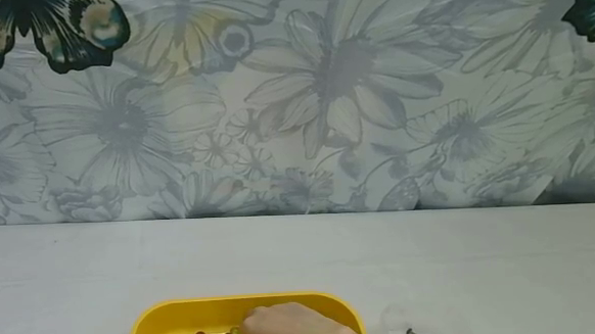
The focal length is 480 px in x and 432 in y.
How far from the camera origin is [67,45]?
470mm

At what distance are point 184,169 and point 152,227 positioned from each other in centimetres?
11.6

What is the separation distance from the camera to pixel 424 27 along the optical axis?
1.709 feet

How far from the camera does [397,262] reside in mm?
638

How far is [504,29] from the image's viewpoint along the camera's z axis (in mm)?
523

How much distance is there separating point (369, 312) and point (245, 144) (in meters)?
0.28

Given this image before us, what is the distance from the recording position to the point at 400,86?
56.5cm

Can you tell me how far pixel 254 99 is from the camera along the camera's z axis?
58.2 centimetres

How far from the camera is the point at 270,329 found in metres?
0.45

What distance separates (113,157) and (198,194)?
14.3 cm

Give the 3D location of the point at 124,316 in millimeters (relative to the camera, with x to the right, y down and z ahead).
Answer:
(-207, 200, 537)

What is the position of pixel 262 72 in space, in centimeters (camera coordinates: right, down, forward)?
(-4.1, -11.6, 55.7)

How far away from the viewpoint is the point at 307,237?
665 millimetres

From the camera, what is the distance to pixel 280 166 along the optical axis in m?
0.66

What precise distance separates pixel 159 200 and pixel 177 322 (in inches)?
8.60

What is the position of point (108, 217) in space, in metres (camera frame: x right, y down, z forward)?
(-0.269, 0.078, 0.650)

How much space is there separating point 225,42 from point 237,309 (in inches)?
12.98

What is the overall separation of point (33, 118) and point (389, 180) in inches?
17.66
